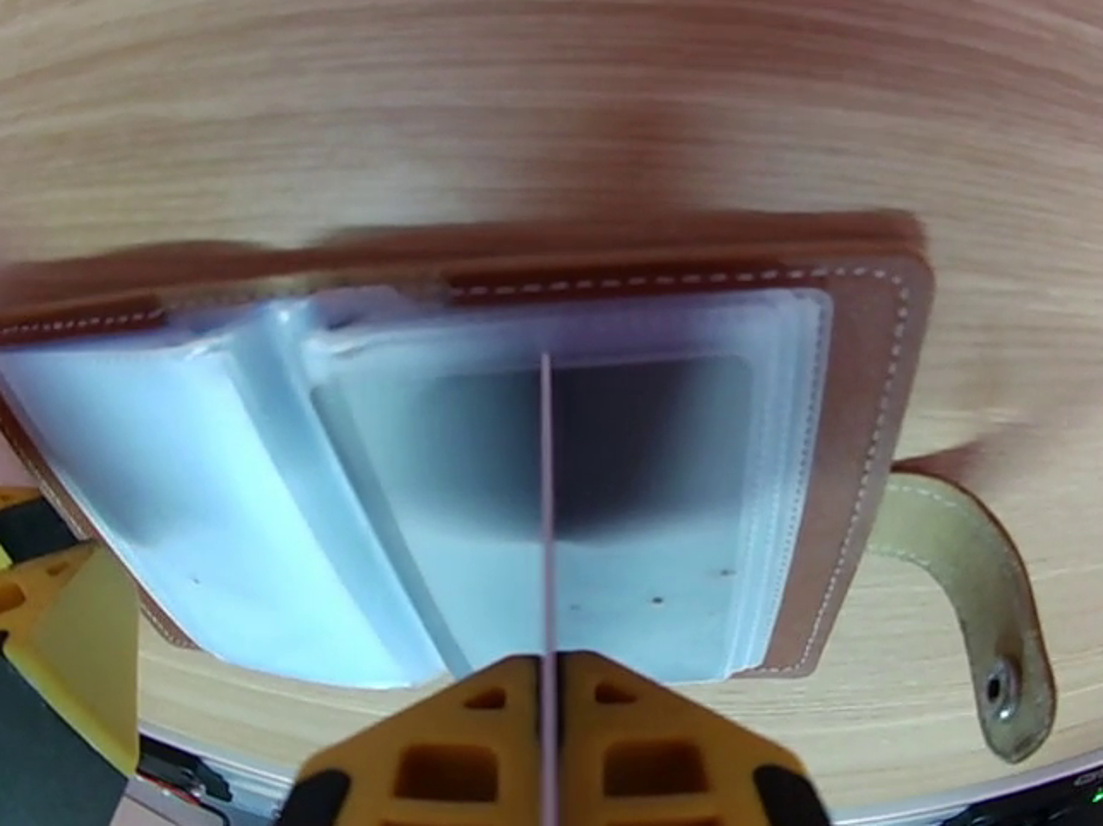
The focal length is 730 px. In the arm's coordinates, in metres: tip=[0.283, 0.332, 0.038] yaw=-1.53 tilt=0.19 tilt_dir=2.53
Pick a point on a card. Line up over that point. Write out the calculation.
Card: pixel (544, 506)
Spot straight below the gripper: (570, 575)
Error right in the image ~ -0.003 m
Error up in the image ~ 0.018 m
Image right, in the arm's axes = (cos(yaw), sin(yaw)) = (cos(-1.53), sin(-1.53)) = (0.041, -0.999)
Image up, in the arm's axes = (-sin(yaw), cos(yaw)) = (0.999, 0.041)
Move = error right * image right + error up * image up = -0.003 * (0.041, -0.999) + 0.018 * (0.999, 0.041) = (0.018, 0.004) m
Target = tip + move = (0.283, 0.332) + (0.018, 0.004) = (0.301, 0.336) m
Length of the move = sqrt(0.018**2 + 0.004**2) = 0.018 m
Already lined up (within 0.02 m)? 0.018 < 0.02, so yes
